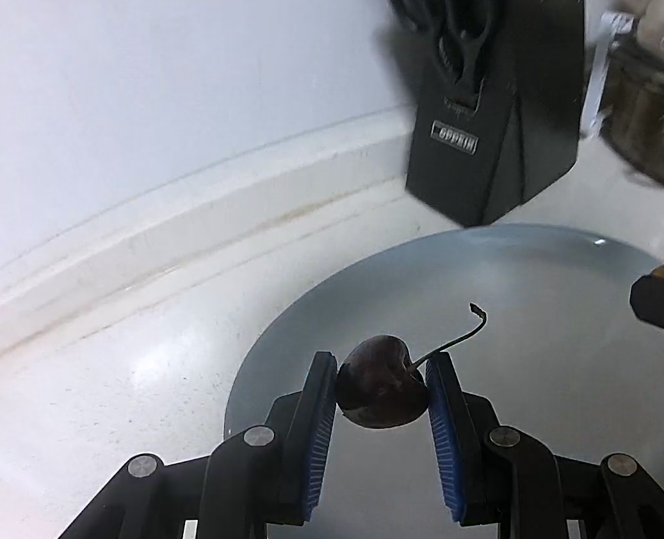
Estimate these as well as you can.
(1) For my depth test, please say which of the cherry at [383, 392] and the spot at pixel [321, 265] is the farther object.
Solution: The spot at pixel [321, 265]
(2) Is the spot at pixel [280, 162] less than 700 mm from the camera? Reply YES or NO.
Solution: YES
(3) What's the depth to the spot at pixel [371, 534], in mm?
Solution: 145 mm
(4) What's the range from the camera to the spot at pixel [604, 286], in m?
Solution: 0.228 m
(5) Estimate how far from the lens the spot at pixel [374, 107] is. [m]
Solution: 0.312 m
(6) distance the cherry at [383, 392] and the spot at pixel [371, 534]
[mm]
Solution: 96 mm
